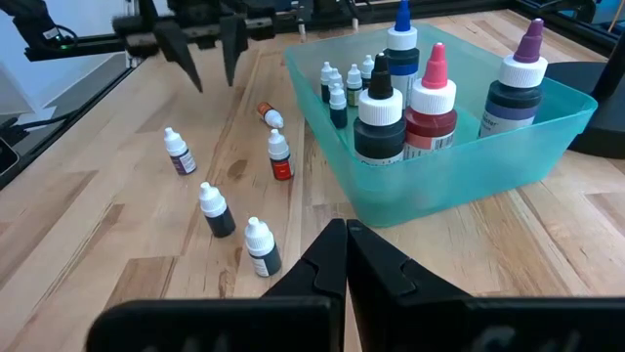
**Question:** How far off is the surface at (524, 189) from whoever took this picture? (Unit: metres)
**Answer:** 0.256 metres from the camera.

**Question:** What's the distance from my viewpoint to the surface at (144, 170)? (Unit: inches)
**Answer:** That's 13.0 inches.

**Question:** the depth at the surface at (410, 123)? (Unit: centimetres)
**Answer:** Close to 21.0 centimetres.

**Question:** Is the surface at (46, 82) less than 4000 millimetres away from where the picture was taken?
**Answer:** Yes.

